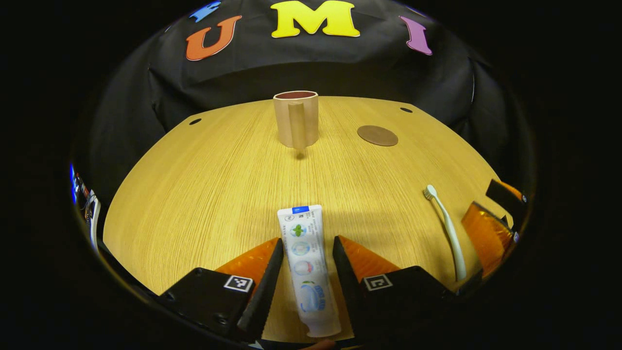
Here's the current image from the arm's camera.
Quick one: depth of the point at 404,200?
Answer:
~0.18m
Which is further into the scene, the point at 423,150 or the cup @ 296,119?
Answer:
the point at 423,150
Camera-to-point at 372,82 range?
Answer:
~0.48m
